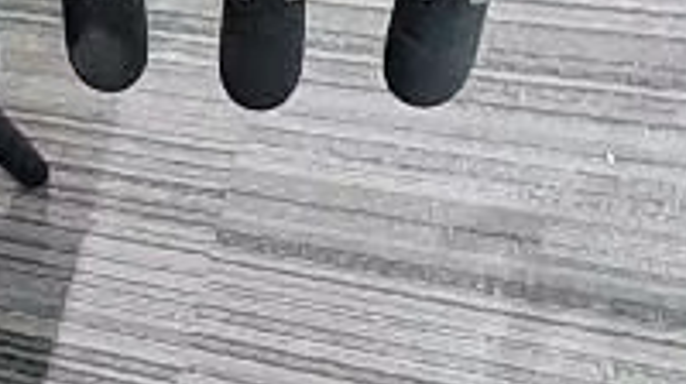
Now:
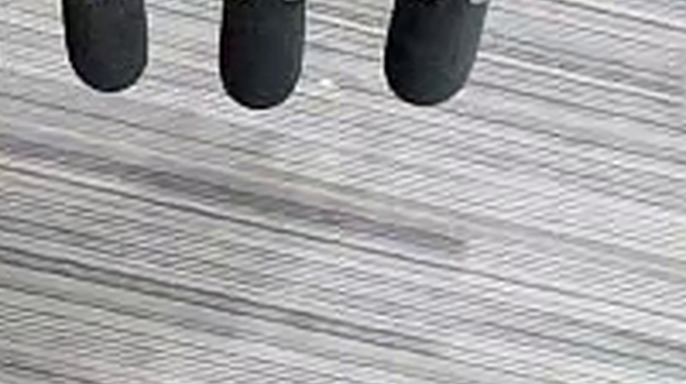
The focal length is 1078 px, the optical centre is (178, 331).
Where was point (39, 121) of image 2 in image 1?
[301, 229]
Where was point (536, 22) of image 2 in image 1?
out of view
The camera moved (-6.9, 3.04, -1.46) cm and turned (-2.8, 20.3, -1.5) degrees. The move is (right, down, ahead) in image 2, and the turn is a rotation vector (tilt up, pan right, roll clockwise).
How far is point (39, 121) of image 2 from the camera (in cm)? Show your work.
In image 1: (301, 229)
Lens distortion: small
With the camera's turn undone = (301, 229) rotated by (2.8, -20.3, 1.5) degrees = (-84, 170)
Disparity in x = -84 − 39 = -123 px
Pixels from centre = -84 − 178 = -262 px
Depth = (focal length × move right − pixels from centre × move ahead) / disparity = (1078 × (-6.9) − (-262) × (-1.46)) / (-123) = (-7438.2 − 382.52) / (-123) = -7820.72 / (-123) = 63.6 cm
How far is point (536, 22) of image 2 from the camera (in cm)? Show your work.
In image 1: out of view, so can't triangulate
Depth by eye ≈ 68.0 cm
